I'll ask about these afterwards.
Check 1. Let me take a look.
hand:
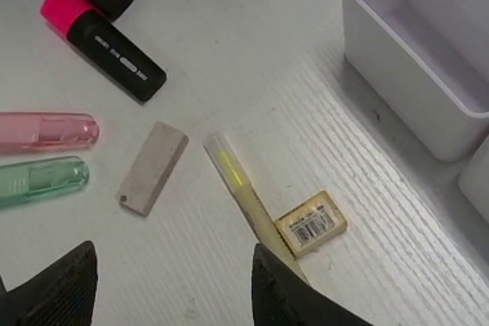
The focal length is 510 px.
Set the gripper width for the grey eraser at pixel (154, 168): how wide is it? Roughly 0.02 meters.
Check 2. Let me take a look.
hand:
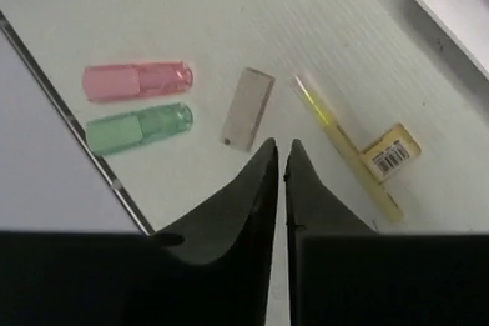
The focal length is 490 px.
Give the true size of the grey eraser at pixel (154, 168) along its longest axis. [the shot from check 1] 0.05 meters end to end.
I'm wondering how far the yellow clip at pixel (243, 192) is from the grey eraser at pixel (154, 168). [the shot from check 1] About 0.06 meters, straight-line.
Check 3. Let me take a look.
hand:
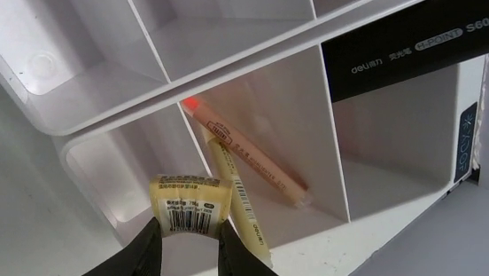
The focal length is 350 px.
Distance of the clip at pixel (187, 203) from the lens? About 0.14 meters.
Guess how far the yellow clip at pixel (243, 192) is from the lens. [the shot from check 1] 0.28 meters.
